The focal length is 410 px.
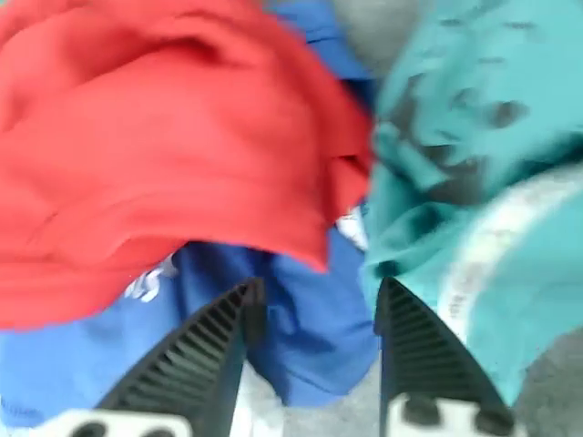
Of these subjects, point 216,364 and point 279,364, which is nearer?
point 216,364

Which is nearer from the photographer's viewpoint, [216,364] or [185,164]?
[216,364]

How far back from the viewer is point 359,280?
21.8 centimetres

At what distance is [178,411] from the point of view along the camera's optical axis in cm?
8.0

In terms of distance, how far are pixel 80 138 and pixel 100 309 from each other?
0.072m

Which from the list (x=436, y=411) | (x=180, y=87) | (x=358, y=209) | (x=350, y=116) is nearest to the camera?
(x=436, y=411)

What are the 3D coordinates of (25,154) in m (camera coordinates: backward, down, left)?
(-0.140, -0.022, 0.090)

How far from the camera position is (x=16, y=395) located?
209 millimetres

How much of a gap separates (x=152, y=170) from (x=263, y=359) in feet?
0.410

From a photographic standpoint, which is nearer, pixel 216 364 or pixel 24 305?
pixel 216 364

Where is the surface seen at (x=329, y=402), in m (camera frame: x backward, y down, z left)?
(-0.227, 0.101, -0.022)

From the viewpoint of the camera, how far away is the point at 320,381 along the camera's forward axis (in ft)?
0.721

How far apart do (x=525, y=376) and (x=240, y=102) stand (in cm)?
20.7

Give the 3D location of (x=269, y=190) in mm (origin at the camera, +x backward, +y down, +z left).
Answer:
(-151, -10, 8)

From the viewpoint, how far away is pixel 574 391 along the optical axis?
0.722ft

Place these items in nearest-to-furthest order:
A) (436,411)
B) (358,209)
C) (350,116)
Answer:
1. (436,411)
2. (350,116)
3. (358,209)

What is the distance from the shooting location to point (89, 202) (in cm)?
14.8

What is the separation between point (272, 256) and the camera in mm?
219

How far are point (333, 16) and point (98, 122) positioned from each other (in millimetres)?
112

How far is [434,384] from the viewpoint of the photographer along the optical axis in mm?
84

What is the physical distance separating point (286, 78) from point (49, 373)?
0.595 feet

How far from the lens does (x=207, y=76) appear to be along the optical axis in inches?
5.52

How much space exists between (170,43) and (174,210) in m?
0.065
